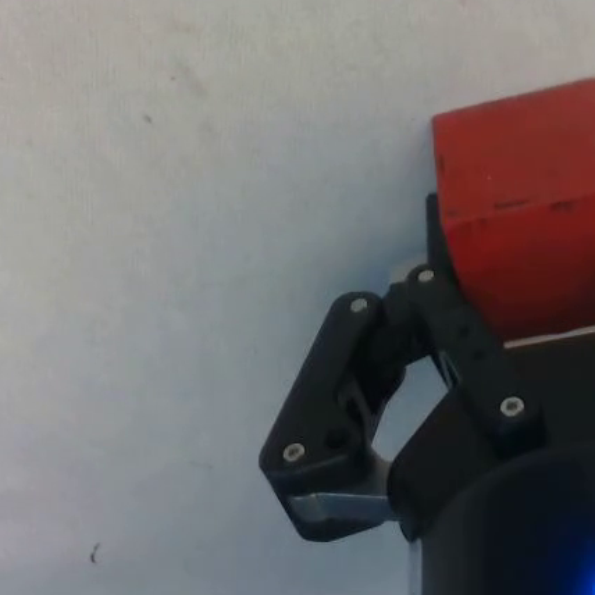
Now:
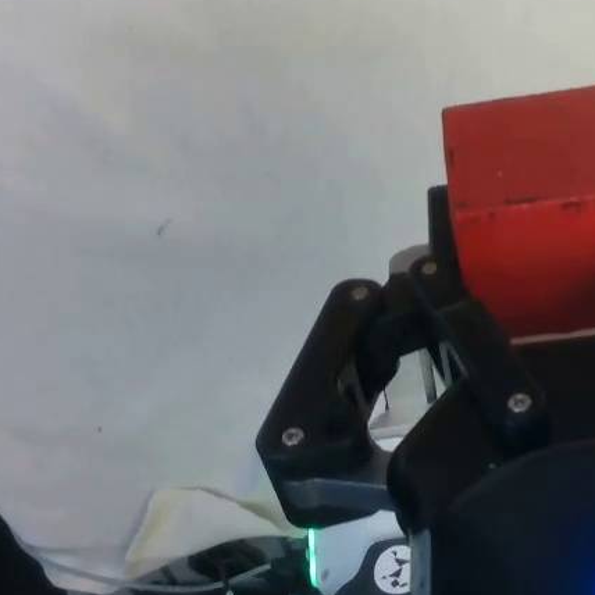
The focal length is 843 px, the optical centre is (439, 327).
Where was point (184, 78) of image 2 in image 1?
[2, 391]
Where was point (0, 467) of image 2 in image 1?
out of view
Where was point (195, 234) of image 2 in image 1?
[139, 548]
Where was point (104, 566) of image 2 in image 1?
out of view
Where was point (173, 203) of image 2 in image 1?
[88, 525]
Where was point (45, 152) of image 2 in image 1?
out of view
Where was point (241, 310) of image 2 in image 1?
out of view
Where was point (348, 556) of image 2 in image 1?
out of view
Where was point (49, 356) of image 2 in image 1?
out of view
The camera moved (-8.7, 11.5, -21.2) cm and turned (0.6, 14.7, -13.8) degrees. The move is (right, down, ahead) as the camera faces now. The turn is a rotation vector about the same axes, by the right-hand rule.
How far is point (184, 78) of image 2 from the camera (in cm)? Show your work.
In image 1: (2, 391)
Lens distortion: too large to triangulate
Depth ≈ 46.4 cm
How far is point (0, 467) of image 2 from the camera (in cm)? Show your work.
In image 1: out of view, so can't triangulate
Depth ≈ 68.9 cm
